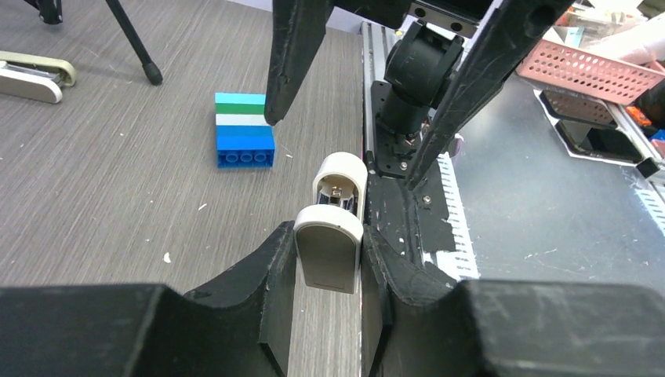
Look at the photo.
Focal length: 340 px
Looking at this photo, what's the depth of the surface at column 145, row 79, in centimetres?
45.2 cm.
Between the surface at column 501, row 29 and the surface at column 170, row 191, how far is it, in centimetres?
34.1 cm.
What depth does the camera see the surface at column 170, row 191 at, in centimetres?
36.0 cm.
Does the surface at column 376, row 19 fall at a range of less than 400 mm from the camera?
Yes.
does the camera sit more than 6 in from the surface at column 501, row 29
No.
